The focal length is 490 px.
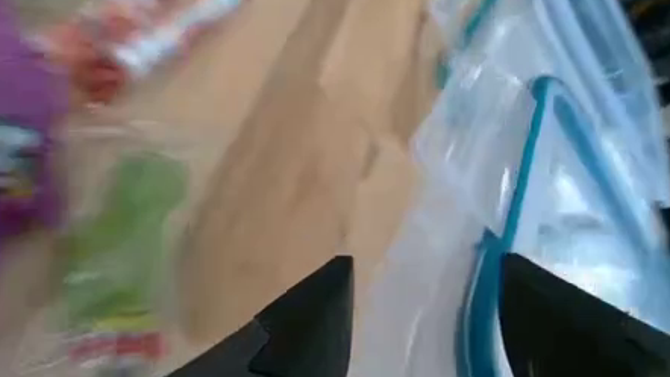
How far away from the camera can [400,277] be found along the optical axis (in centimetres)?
21.8

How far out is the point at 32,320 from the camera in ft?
0.382

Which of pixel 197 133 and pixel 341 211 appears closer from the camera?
pixel 197 133

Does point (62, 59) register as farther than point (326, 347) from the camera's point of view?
Yes

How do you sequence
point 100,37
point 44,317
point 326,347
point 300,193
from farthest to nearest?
point 300,193
point 100,37
point 44,317
point 326,347

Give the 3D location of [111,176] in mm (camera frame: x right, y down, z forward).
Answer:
(-61, -3, 141)

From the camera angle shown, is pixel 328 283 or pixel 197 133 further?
pixel 197 133

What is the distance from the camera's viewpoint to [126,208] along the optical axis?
0.464ft

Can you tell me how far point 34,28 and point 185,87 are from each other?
0.047m

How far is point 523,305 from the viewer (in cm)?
8.5

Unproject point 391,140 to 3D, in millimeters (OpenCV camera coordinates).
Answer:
(30, -25, 251)

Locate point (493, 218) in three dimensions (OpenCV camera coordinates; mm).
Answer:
(90, 17, 270)

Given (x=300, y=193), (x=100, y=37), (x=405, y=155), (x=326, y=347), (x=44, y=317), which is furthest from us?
(x=405, y=155)

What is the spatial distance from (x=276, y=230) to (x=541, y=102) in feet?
0.714

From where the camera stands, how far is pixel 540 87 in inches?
12.63

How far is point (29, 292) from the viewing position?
0.386 feet

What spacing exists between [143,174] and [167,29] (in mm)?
54

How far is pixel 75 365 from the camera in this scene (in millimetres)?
121

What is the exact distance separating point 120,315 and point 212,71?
0.299 feet

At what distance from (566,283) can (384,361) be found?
12.2 cm

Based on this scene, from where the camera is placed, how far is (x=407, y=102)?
0.275m

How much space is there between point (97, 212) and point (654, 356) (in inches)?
5.06

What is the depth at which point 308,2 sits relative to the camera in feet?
0.785
